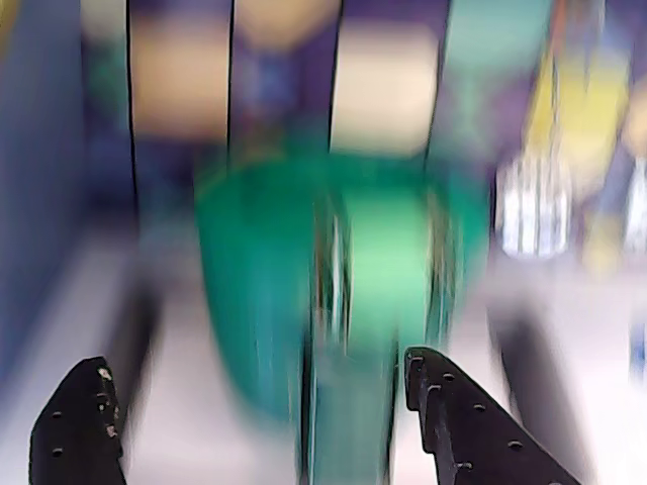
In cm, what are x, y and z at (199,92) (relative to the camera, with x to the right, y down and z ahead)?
(-8.3, -8.3, 36.9)

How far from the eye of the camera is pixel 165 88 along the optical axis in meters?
0.367

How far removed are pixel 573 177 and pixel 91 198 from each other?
0.992ft

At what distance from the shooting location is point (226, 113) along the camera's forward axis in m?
0.376

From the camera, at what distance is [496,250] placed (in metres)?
0.442

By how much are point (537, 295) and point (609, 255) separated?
7.2 centimetres

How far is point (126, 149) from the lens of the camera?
0.387m

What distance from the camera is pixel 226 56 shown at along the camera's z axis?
0.358 meters

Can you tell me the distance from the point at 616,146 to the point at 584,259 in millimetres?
85

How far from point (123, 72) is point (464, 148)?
20.1 centimetres

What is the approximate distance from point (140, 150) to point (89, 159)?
1.28 inches

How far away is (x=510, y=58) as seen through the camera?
36.6 cm

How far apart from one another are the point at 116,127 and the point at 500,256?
0.257 m

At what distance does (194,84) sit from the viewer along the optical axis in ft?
1.202

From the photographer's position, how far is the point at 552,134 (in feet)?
1.287

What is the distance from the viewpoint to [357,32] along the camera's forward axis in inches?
13.93

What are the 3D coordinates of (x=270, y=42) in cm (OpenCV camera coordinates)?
(-4.1, -10.6, 35.4)

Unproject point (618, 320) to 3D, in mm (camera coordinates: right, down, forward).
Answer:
(166, 50, 397)
